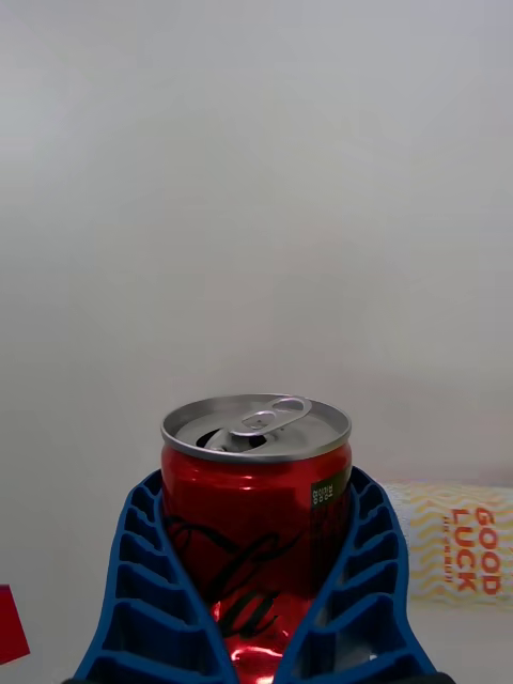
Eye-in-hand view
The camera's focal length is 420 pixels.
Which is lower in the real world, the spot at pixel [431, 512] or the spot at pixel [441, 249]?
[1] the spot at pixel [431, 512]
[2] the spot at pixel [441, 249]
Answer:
[2] the spot at pixel [441, 249]
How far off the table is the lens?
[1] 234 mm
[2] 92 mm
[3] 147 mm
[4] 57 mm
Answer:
[1] 234 mm
